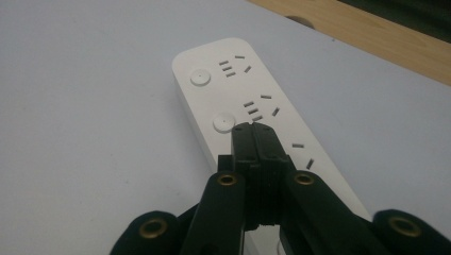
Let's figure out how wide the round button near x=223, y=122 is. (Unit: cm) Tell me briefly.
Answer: Maybe 1.4 cm.
